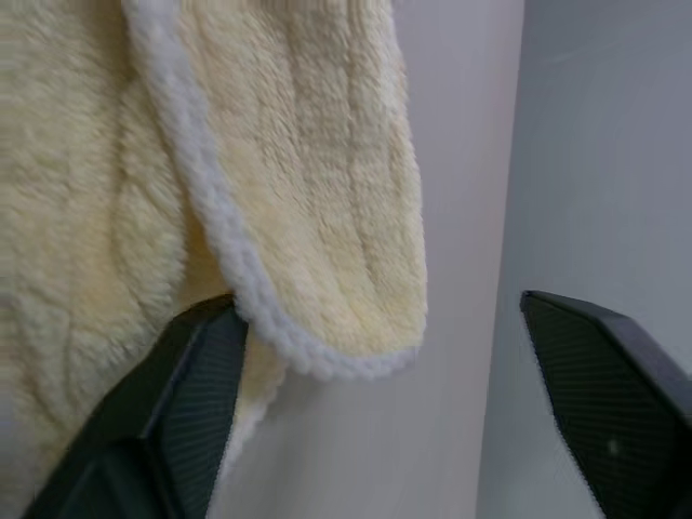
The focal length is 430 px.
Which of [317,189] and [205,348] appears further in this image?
[317,189]

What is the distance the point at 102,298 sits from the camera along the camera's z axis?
0.077 metres

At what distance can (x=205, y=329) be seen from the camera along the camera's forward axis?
0.070 metres

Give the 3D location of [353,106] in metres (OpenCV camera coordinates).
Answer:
(0.004, -0.045, 0.124)

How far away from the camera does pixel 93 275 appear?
0.079m

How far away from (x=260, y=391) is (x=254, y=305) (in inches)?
1.48

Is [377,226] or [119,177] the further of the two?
[377,226]

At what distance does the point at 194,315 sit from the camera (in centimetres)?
7.2

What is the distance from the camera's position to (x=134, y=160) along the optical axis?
0.267 ft

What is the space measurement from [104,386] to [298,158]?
69 mm

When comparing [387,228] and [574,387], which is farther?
[387,228]

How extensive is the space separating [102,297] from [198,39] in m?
0.056

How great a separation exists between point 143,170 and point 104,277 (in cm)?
2.2

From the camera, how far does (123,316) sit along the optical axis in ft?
0.245

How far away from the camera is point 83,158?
0.079 m

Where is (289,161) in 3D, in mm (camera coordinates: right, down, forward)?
(-13, -25, 107)

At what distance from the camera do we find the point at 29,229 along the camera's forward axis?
0.242 feet

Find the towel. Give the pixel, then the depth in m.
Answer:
(325,239), 0.118 m
